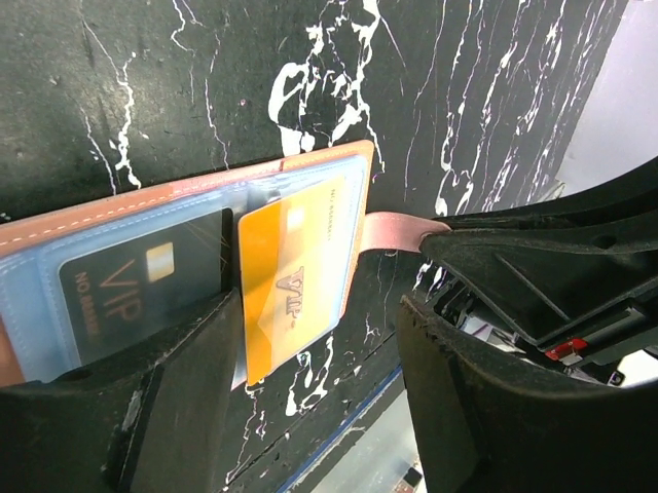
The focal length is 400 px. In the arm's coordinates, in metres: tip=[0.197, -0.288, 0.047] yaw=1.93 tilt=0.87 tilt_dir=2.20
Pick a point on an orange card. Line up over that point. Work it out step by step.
Orange card: pixel (293, 278)
Spot straight below the gripper: (277, 275)
Offset right in the picture ≈ 0.009 m
Offset up in the picture ≈ -0.008 m
Picture right, in the arm's axes = (cos(yaw), sin(yaw)) = (cos(1.93), sin(1.93)) = (-0.352, 0.936)
Picture up, in the arm's axes = (-sin(yaw), cos(yaw)) = (-0.936, -0.352)
Move = offset right × picture right + offset up × picture up = 0.009 × (-0.352, 0.936) + (-0.008) × (-0.936, -0.352) = (0.004, 0.011) m
New position = tip + move = (0.197, -0.288) + (0.004, 0.011) = (0.201, -0.277) m
Distance to move = √(0.004² + 0.011²) = 0.012 m
Lined up already (within 0.02 m)? 0.012 < 0.02, so yes
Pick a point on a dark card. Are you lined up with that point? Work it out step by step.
Dark card: pixel (135, 293)
Spot straight below the gripper: (277, 275)
Offset right in the picture ≈ -0.051 m
Offset up in the picture ≈ 0.026 m, ignoring height (the point only appears below the landing spot because of the viewpoint)
Picture right, in the arm's axes = (cos(yaw), sin(yaw)) = (cos(1.93), sin(1.93)) = (-0.352, 0.936)
Picture up, in the arm's axes = (-sin(yaw), cos(yaw)) = (-0.936, -0.352)
Move = offset right × picture right + offset up × picture up = -0.051 × (-0.352, 0.936) + 0.026 × (-0.936, -0.352) = (-0.006, -0.057) m
New position = tip + move = (0.197, -0.288) + (-0.006, -0.057) = (0.191, -0.345) m
Distance to move = √((-0.006)² + (-0.057)²) = 0.057 m
Lined up (within 0.02 m)? 0.057 ≥ 0.02, so no
